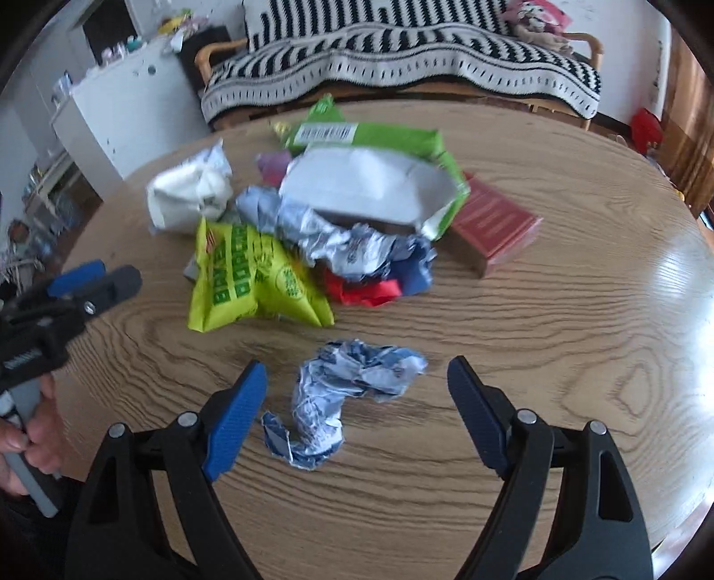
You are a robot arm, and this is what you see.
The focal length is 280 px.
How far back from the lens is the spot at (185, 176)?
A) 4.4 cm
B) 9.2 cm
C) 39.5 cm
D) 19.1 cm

D) 19.1 cm

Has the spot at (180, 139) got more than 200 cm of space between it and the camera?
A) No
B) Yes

A) No

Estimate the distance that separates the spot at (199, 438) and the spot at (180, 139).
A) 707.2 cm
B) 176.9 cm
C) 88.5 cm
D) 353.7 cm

B) 176.9 cm

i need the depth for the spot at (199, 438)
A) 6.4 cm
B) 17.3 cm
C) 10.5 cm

A) 6.4 cm

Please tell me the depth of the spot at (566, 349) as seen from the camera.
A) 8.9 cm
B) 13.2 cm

B) 13.2 cm

